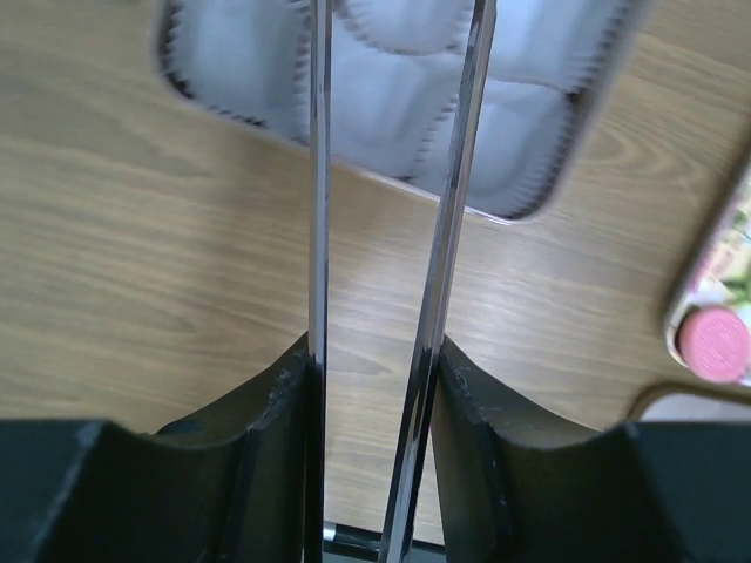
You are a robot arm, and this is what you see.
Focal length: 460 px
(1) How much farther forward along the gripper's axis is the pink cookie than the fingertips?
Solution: Around 6.9 cm forward.
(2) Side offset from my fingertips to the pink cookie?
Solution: Should be 20.6 cm right.
